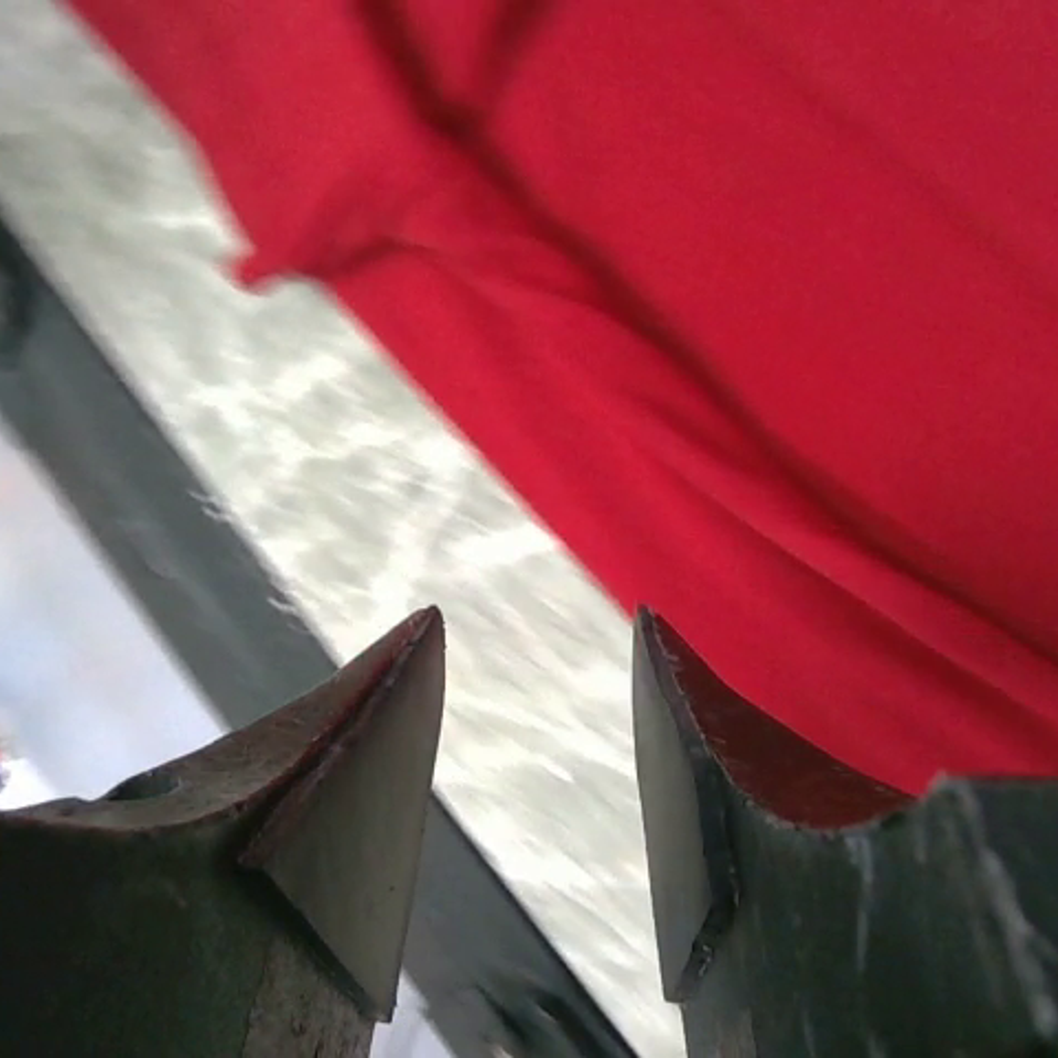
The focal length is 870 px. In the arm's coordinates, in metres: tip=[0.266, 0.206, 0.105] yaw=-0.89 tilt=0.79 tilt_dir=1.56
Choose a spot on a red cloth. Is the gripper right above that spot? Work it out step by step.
Red cloth: pixel (840, 314)
Going straight down, the gripper lands at: (774, 483)
Offset right in the image ≈ 0.012 m
Offset up in the image ≈ 0.043 m
Image right, in the arm's axes = (cos(yaw), sin(yaw)) = (cos(-0.89), sin(-0.89)) = (0.629, -0.777)
Image up, in the arm's axes = (-sin(yaw), cos(yaw)) = (0.777, 0.629)
Move = offset right · image right + offset up · image up = 0.012 · (0.629, -0.777) + 0.043 · (0.777, 0.629) = (0.041, 0.018) m
Goal = tip + move = (0.266, 0.206) + (0.041, 0.018) = (0.307, 0.224) m
Length of the move = √(0.041² + 0.018²) = 0.045 m
Lined up (within 0.02 m)? 0.045 ≥ 0.02, so no
